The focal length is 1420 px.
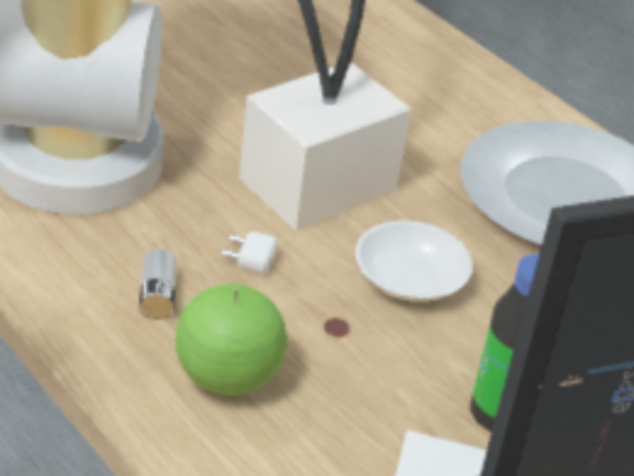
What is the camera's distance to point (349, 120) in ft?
3.635

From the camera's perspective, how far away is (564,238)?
0.448 metres

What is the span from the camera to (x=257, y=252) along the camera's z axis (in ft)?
3.532

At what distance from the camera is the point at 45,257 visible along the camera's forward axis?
1075 mm
